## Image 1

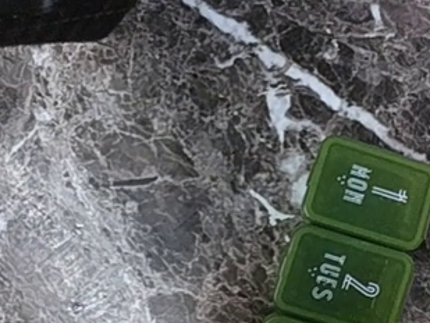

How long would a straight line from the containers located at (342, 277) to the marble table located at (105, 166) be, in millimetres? 95
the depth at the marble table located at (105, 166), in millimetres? 176
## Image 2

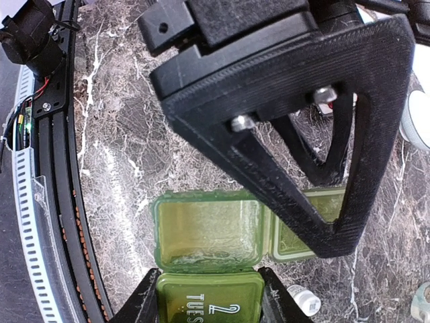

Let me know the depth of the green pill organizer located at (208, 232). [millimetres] 82
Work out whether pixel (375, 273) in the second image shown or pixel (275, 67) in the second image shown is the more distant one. pixel (375, 273) in the second image shown
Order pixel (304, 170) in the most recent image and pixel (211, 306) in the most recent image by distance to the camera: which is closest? pixel (211, 306) in the most recent image
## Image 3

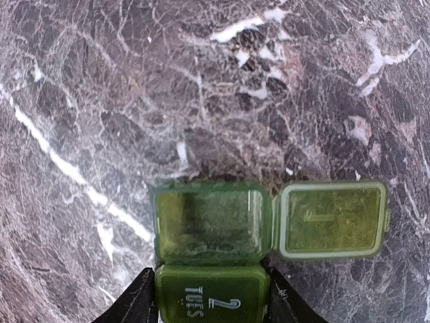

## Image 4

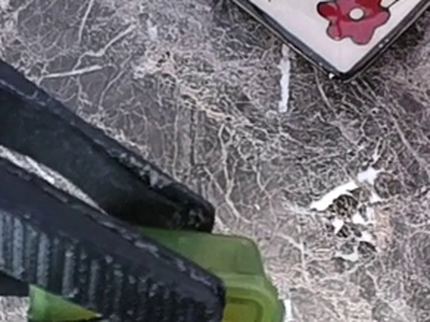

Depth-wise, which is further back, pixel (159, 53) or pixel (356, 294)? pixel (159, 53)
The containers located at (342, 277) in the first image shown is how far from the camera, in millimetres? 138
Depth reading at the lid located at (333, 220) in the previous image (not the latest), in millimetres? 71
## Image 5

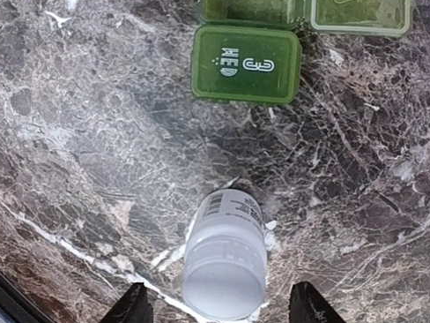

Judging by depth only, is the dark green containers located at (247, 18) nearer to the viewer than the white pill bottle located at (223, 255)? No.
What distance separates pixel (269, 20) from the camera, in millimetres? 111
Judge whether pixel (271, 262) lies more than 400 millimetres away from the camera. No.
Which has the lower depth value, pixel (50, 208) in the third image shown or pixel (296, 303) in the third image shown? pixel (296, 303) in the third image shown
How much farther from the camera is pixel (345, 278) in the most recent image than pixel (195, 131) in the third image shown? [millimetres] 62
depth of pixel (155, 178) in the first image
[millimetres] 174
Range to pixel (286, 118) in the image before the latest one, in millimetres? 271
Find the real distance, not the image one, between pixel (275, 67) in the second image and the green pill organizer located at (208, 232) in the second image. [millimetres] 60
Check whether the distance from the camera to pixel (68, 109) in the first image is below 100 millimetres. No.
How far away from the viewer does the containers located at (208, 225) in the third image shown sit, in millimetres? 76
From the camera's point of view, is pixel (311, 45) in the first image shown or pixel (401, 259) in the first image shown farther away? pixel (311, 45) in the first image shown
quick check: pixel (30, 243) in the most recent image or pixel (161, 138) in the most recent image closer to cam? pixel (161, 138) in the most recent image
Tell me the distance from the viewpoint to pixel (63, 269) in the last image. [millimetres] 172
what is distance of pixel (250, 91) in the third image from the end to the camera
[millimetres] 93
